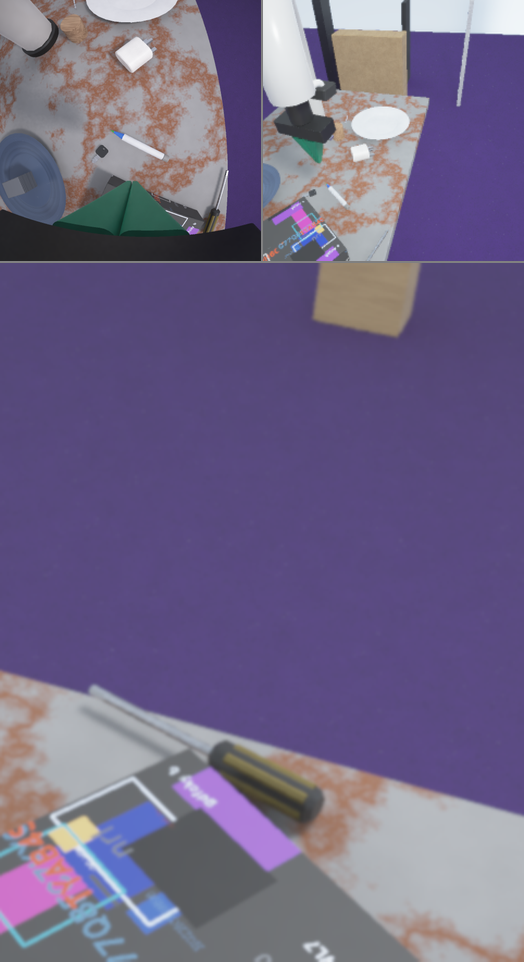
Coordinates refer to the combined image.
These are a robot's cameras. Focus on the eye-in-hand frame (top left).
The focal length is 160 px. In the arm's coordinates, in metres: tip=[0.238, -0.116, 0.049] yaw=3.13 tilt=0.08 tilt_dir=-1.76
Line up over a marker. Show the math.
Marker: pixel (142, 146)
Where the gripper would land: (136, 156)
Gap right in the picture ≈ 0.010 m
Gap up in the picture ≈ 0.018 m
Picture right, in the arm's axes = (cos(yaw), sin(yaw)) = (cos(3.13), sin(3.13)) = (-1.000, 0.012)
Picture up, in the arm's axes = (-sin(yaw), cos(yaw)) = (-0.012, -1.000)
Move = gap right × picture right + gap up × picture up = 0.010 × (-1.000, 0.012) + 0.018 × (-0.012, -1.000) = (-0.010, -0.018) m
New position = tip + move = (0.238, -0.116) + (-0.010, -0.018) = (0.228, -0.134) m
Length of the move = √((-0.010)² + (-0.018)²) = 0.021 m
Lined up to begin with (within 0.02 m)? 0.021 ≥ 0.02, so no
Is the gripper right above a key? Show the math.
Key: pixel (100, 153)
Where the gripper would land: (136, 156)
Gap right in the picture ≈ -0.062 m
Gap up in the picture ≈ 0.004 m
Picture right, in the arm's axes = (cos(yaw), sin(yaw)) = (cos(3.13), sin(3.13)) = (-1.000, 0.012)
Picture up, in the arm's axes = (-sin(yaw), cos(yaw)) = (-0.012, -1.000)
Move = gap right × picture right + gap up × picture up = -0.062 × (-1.000, 0.012) + 0.004 × (-0.012, -1.000) = (0.062, -0.005) m
New position = tip + move = (0.238, -0.116) + (0.062, -0.005) = (0.300, -0.121) m
Length of the move = √(0.062² + (-0.005)²) = 0.062 m
Lined up (within 0.02 m)? 0.062 ≥ 0.02, so no
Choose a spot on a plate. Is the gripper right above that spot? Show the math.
Plate: pixel (44, 171)
Where the gripper would land: (136, 156)
Gap right in the picture ≈ -0.181 m
Gap up in the picture ≈ -0.039 m
Picture right, in the arm's axes = (cos(yaw), sin(yaw)) = (cos(3.13), sin(3.13)) = (-1.000, 0.012)
Picture up, in the arm's axes = (-sin(yaw), cos(yaw)) = (-0.012, -1.000)
Move = gap right × picture right + gap up × picture up = -0.181 × (-1.000, 0.012) + (-0.039) × (-0.012, -1.000) = (0.181, 0.037) m
New position = tip + move = (0.238, -0.116) + (0.181, 0.037) = (0.419, -0.079) m
Length of the move = √(0.181² + 0.037²) = 0.185 m
Lined up (within 0.02 m)? 0.185 ≥ 0.02, so no
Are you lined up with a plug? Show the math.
Plug: pixel (135, 53)
Where the gripper would land: (136, 156)
Gap right in the picture ≈ -0.004 m
Gap up in the picture ≈ 0.164 m
Picture right, in the arm's axes = (cos(yaw), sin(yaw)) = (cos(3.13), sin(3.13)) = (-1.000, 0.012)
Picture up, in the arm's axes = (-sin(yaw), cos(yaw)) = (-0.012, -1.000)
Move = gap right × picture right + gap up × picture up = -0.004 × (-1.000, 0.012) + 0.164 × (-0.012, -1.000) = (0.002, -0.164) m
New position = tip + move = (0.238, -0.116) + (0.002, -0.164) = (0.240, -0.280) m
Length of the move = √(0.002² + (-0.164)²) = 0.164 m
Lined up (within 0.02 m)? 0.164 ≥ 0.02, so no
